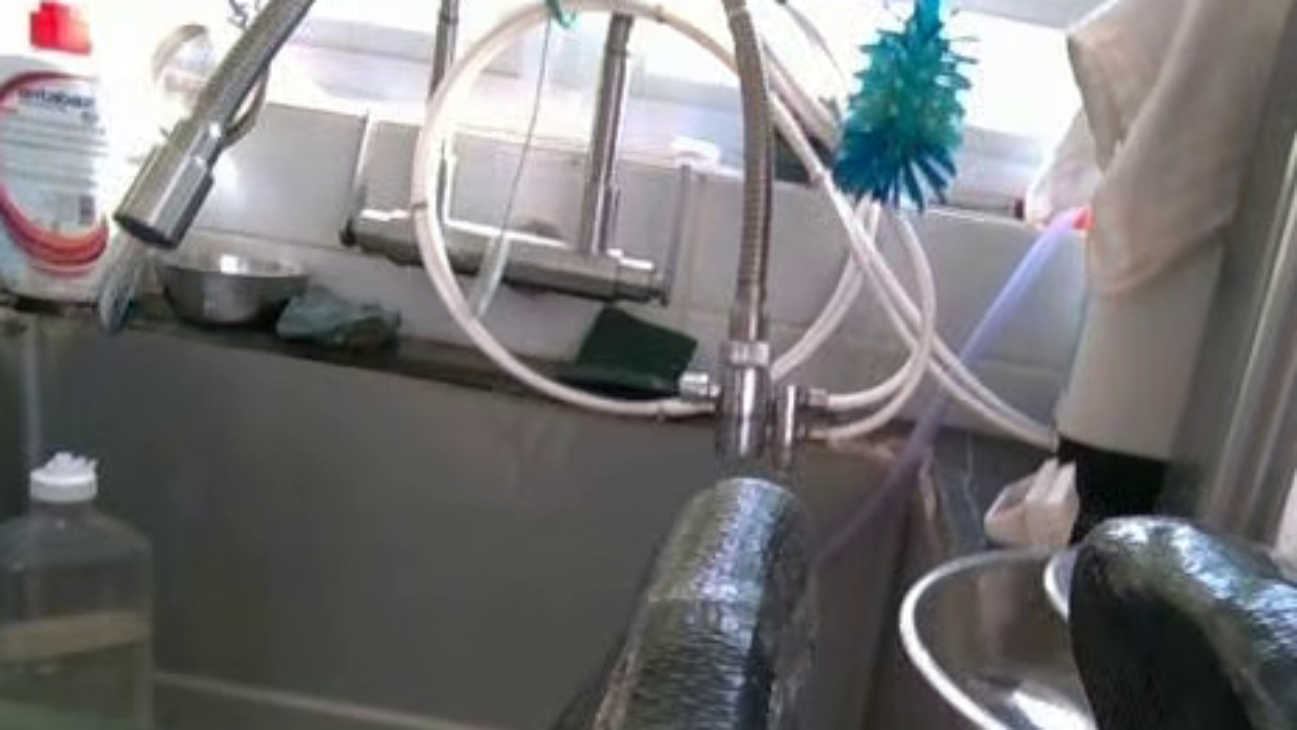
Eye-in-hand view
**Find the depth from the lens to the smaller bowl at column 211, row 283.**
Somewhere near 25.1 in.

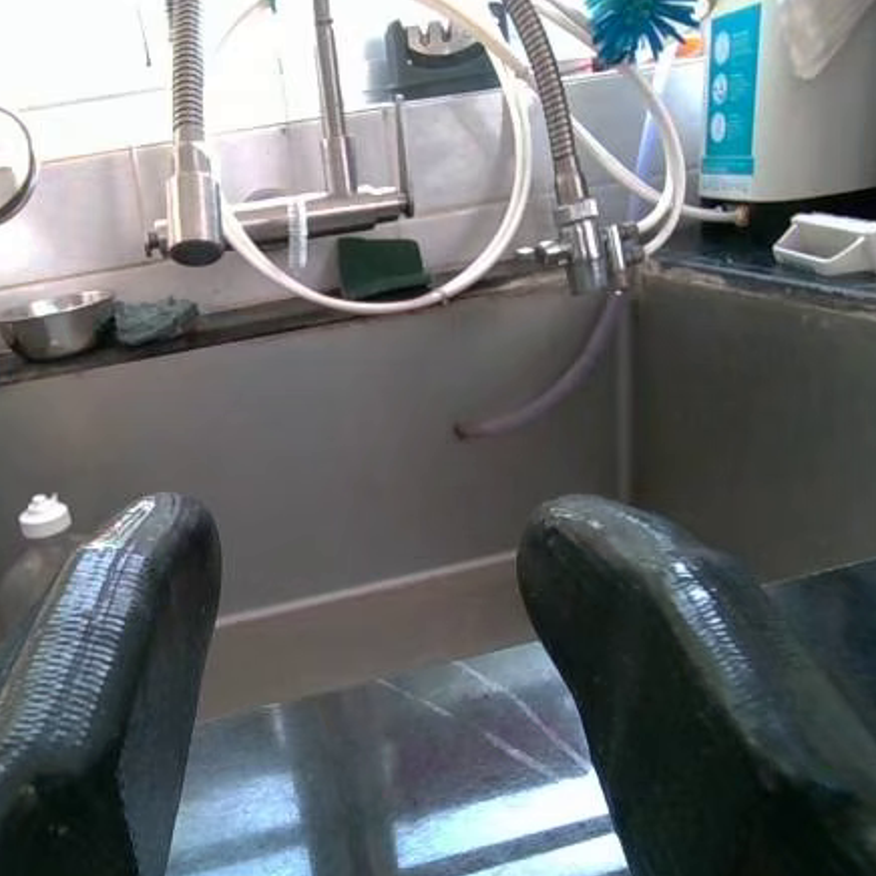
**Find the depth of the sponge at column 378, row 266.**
Somewhere near 23.6 in.

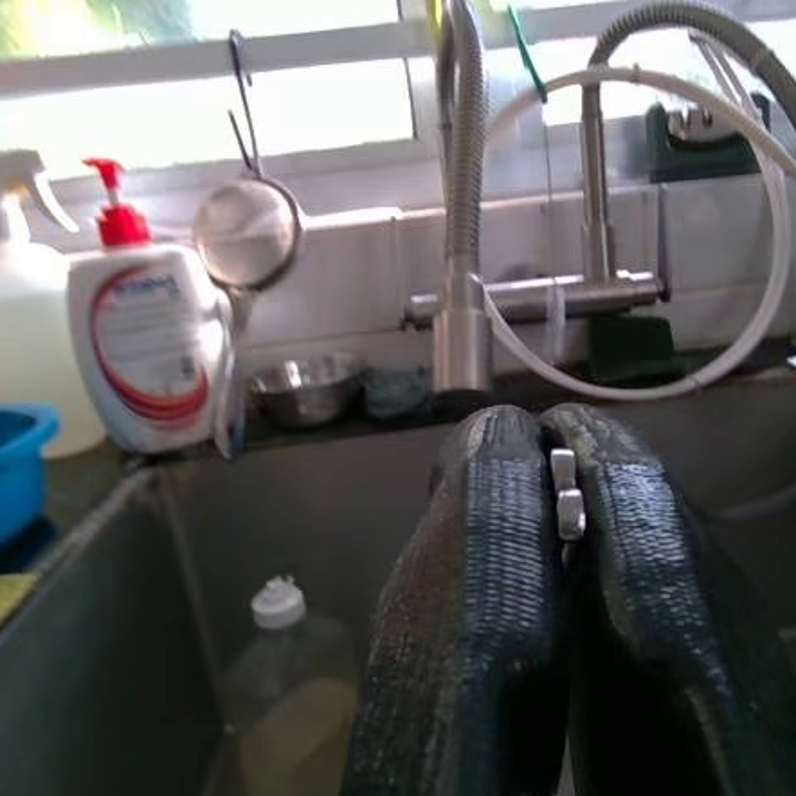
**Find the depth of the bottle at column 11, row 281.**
Somewhere near 18.1 in.

